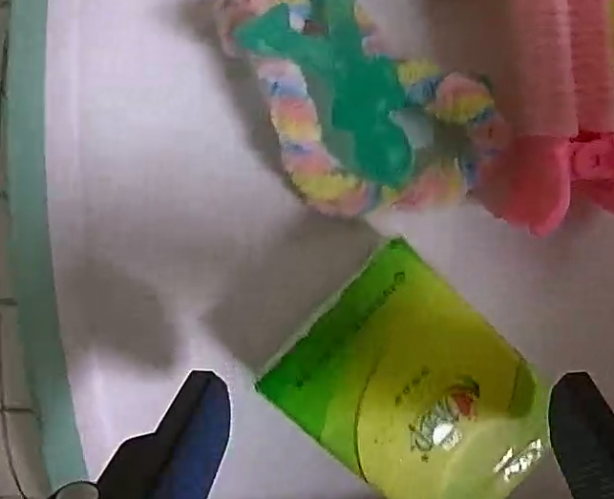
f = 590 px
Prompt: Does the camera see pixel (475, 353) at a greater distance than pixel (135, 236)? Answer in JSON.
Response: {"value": false}

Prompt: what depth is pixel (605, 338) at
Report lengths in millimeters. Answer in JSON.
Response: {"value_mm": 166}

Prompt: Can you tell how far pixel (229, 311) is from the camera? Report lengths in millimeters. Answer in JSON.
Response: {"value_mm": 158}

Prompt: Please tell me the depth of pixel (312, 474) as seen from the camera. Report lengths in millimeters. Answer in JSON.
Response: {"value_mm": 160}

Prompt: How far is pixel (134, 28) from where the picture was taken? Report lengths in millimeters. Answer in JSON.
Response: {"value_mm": 157}

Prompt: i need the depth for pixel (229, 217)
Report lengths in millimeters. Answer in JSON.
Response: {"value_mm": 159}

